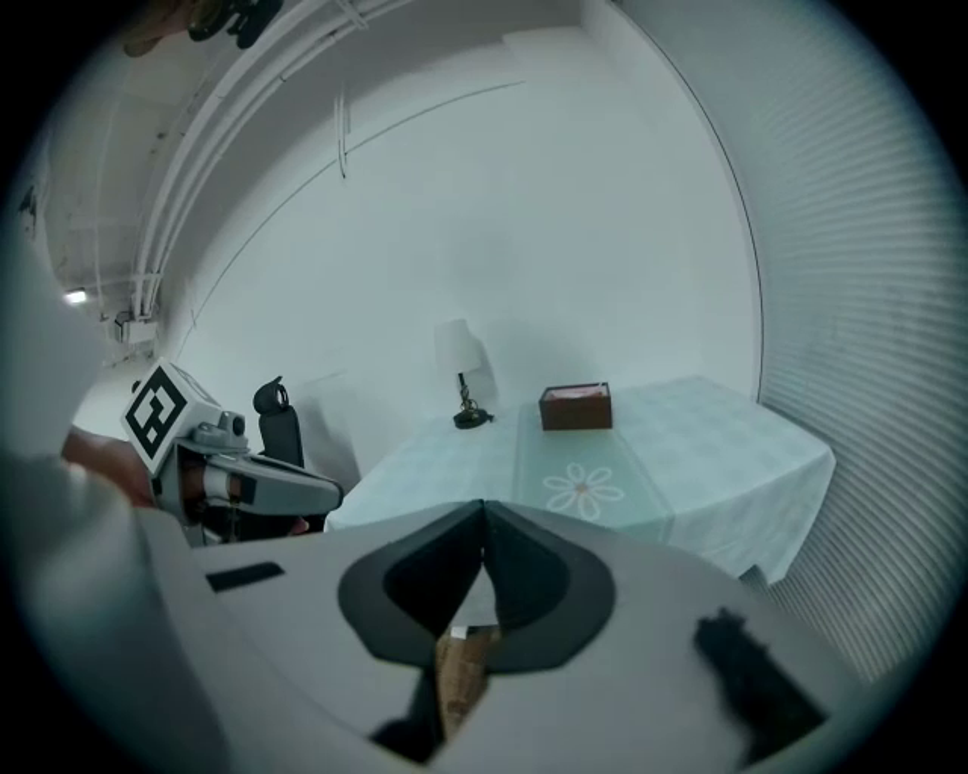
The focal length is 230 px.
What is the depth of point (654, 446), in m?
0.45
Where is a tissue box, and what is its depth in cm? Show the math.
Position in the image: (578, 405)
Opposite edges: (541, 410), (610, 405)
Apparent size = √((610 - 541)² + (410 - 405)²) = 69 px
Physical size ≈ 19.1 cm
Depth = focal length · physical size / apparent size = 230 · 19.1 / 69 = 63.7 cm
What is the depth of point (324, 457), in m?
1.22
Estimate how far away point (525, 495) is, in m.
0.43
